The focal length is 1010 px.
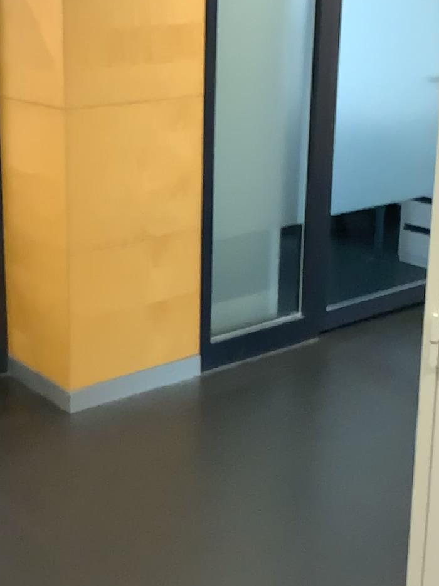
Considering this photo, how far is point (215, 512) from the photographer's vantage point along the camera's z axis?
116 inches

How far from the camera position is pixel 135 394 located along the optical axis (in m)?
3.66

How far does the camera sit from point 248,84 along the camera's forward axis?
156 inches

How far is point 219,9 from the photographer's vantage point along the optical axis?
3.64 metres

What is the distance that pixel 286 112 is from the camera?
13.2 ft

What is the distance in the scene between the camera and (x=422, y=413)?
1.67 metres

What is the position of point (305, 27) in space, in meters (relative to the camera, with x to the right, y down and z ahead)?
(0.33, -1.02, 3.90)

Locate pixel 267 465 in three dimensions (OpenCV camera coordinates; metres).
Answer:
(0.15, 0.54, 3.22)

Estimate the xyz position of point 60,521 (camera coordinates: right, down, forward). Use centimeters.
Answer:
(-45, 64, 286)

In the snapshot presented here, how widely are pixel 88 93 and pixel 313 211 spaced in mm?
1206

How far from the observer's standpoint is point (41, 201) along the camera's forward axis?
3.47 meters

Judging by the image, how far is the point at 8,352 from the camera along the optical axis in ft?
12.6

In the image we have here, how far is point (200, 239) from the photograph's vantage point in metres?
3.77
